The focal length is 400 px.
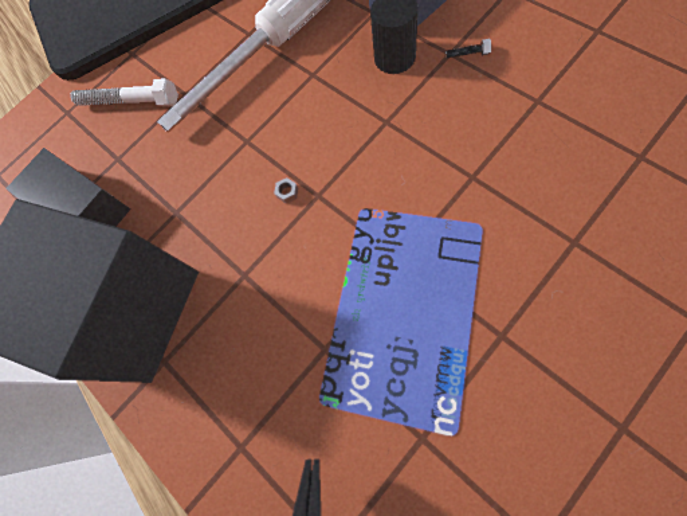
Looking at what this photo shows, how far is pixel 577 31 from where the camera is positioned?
7.78 inches

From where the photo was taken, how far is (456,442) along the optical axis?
0.490ft

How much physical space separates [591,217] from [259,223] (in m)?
0.144

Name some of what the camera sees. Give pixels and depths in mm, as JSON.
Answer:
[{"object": "nut", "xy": [282, 187], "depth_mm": 191}, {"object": "cap", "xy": [393, 34], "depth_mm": 182}, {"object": "screwdriver", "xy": [270, 30], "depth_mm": 206}, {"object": "block", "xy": [86, 297], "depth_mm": 131}, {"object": "bolt", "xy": [470, 50], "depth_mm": 198}, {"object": "card", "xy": [404, 320], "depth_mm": 165}]

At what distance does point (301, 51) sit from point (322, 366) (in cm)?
16.5

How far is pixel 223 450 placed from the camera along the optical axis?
0.160 meters

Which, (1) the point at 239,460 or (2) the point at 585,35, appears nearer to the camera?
(1) the point at 239,460

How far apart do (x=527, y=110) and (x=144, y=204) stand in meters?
0.190

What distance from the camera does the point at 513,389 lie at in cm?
15.2

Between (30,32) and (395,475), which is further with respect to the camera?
(30,32)

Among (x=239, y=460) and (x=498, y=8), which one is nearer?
(x=239, y=460)

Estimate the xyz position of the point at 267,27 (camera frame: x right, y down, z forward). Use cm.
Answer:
(-3.9, -11.7, 20.5)

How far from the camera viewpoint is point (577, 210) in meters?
0.170

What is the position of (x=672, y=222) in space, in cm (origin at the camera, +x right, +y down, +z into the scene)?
(13.3, -1.4, 16.3)

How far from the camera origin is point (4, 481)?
98.0 cm

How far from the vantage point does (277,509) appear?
151 mm

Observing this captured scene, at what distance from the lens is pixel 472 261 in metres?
0.169

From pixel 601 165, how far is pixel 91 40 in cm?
27.5
